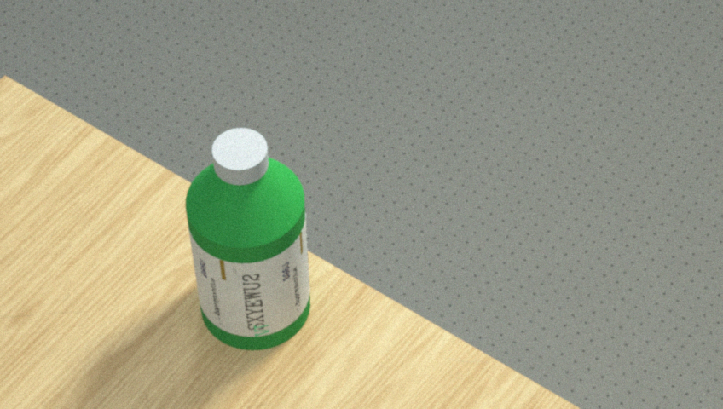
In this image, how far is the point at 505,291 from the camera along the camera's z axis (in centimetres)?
181.3

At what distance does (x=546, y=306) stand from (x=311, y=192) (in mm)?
301

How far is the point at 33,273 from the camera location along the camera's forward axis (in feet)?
3.420

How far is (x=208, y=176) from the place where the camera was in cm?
93.0

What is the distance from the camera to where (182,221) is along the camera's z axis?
3.500 feet

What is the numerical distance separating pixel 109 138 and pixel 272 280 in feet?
0.701

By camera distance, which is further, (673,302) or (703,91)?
(703,91)

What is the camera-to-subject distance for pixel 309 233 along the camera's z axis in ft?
6.118

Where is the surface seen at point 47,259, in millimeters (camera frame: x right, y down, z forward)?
(-197, 34, 1049)

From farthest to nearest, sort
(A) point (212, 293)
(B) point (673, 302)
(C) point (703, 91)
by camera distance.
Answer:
(C) point (703, 91)
(B) point (673, 302)
(A) point (212, 293)

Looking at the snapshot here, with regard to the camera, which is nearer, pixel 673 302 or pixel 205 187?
pixel 205 187

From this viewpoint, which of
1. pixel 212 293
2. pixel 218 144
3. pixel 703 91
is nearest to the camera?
pixel 218 144

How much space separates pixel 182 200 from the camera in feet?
3.535

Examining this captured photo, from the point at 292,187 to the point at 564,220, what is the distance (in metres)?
0.971

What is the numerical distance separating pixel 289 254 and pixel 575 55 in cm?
114.3

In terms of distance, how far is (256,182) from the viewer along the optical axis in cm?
91.7

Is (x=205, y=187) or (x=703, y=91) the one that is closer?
(x=205, y=187)

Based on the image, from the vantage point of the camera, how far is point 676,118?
1966 millimetres

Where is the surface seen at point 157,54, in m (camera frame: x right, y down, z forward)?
(-0.249, -0.183, 2.039)

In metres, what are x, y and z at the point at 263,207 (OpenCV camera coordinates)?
(-0.054, 0.002, 0.921)

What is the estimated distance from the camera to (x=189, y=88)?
2004 millimetres

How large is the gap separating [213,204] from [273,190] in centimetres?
3.4

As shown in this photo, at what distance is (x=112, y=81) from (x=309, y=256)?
1016mm
